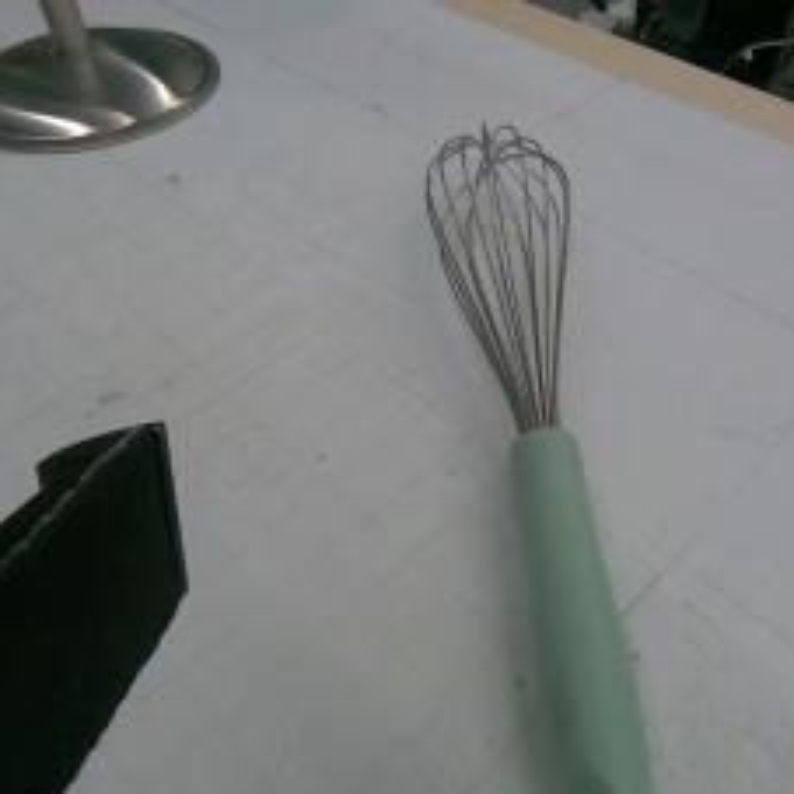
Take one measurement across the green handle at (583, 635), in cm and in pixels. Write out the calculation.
Physical size ≈ 2.1 cm
Edge pixels: (538, 643), (621, 629)
Size in pixels = √((621 − 538)² + (643 − 629)²) = 84 px
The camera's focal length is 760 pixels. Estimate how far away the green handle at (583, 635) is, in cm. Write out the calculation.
Distance = focal length × physical size / size in pixels = 760 × 2.1 / 84 = 19.0 cm
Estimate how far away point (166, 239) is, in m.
0.336
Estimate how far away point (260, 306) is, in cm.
30.8
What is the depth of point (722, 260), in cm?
33.1
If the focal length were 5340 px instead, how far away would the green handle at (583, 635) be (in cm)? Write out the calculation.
Distance = focal length × physical size / size in pixels = 5340 × 2.1 / 84 = 133.5 cm
